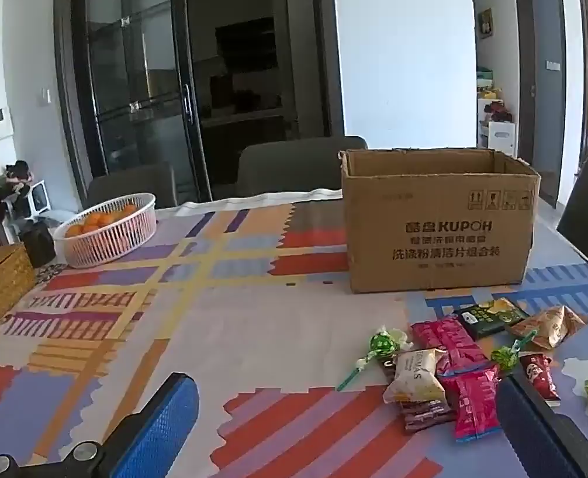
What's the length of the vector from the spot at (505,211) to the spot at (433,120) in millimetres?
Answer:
1230 millimetres
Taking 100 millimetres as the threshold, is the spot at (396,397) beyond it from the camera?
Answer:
Yes
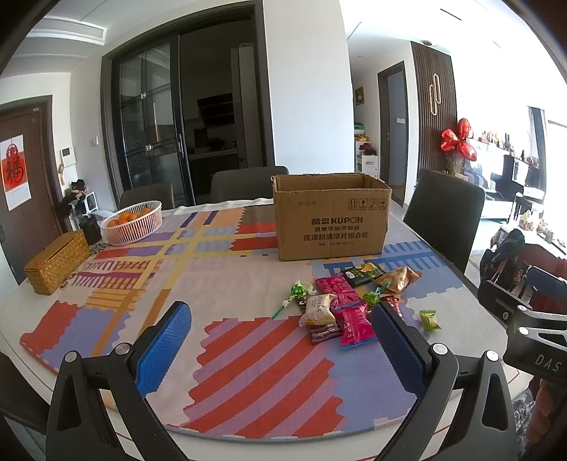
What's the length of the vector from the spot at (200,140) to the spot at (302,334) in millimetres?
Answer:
3870 millimetres
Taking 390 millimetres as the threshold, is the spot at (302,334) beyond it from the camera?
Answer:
No
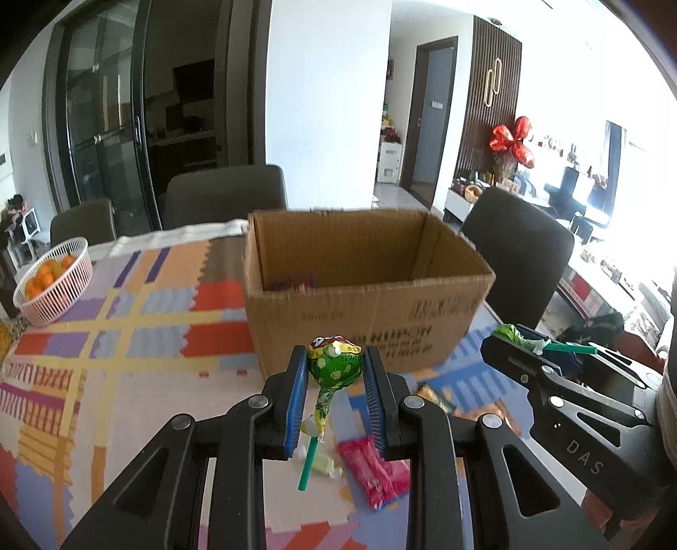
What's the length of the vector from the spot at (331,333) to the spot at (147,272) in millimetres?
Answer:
435 millimetres
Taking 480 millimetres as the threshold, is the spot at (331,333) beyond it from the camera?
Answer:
No
